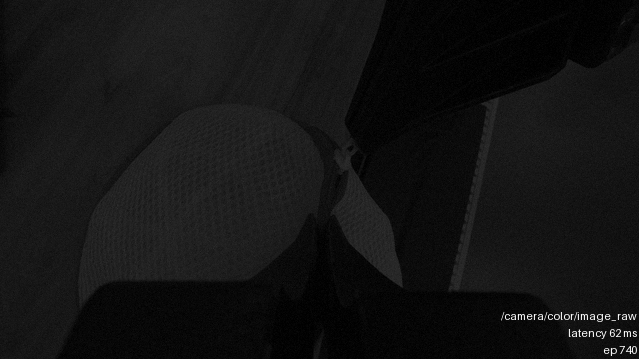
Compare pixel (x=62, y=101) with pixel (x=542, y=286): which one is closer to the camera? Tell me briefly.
pixel (x=62, y=101)
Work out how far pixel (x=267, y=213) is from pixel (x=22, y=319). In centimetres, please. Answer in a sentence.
I get 20.4 cm.
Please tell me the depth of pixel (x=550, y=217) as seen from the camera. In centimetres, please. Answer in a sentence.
It's roughly 37.0 cm from the lens.
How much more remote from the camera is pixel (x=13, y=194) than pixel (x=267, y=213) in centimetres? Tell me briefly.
Roughly 8.1 cm.
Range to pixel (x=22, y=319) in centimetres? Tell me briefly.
About 21.6 cm.
